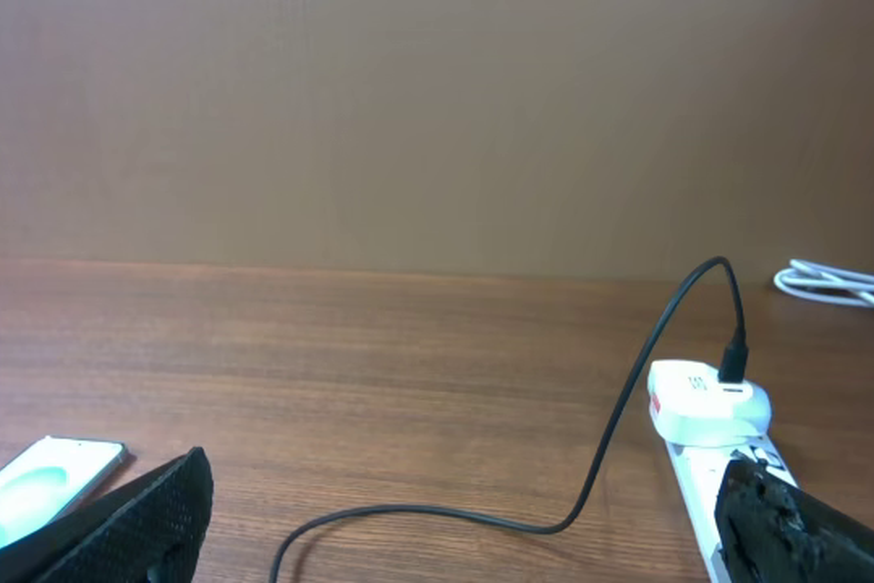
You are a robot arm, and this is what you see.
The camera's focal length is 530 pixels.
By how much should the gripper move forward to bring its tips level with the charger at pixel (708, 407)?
20cm
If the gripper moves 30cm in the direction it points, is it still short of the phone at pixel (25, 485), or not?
No
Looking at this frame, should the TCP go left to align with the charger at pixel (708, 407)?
No
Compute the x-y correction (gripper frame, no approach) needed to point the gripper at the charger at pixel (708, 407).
15cm to the right; 13cm down
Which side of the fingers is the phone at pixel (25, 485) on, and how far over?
28cm to the left
